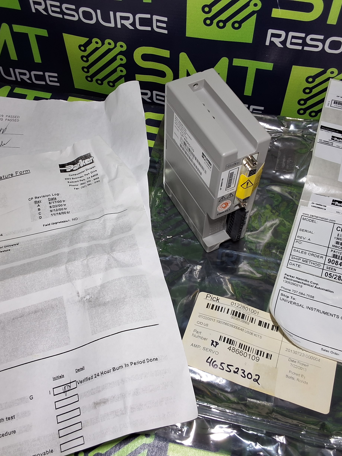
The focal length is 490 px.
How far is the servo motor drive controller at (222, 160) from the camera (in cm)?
39.5
